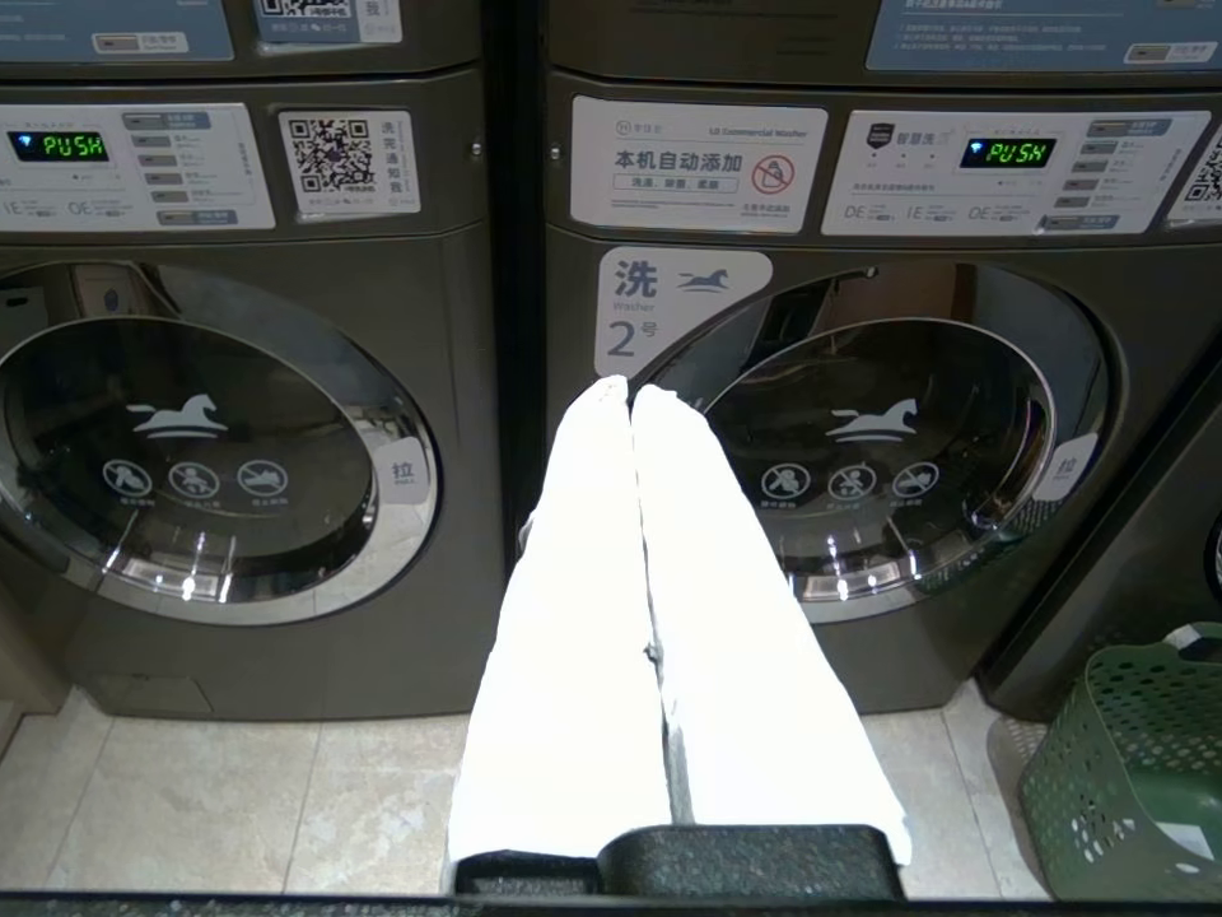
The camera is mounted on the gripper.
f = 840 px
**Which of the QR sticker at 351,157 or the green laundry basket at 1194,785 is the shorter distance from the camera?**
The QR sticker

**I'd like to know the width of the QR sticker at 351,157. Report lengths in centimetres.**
9.7 cm

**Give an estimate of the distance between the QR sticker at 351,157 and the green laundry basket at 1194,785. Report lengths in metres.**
1.473 m

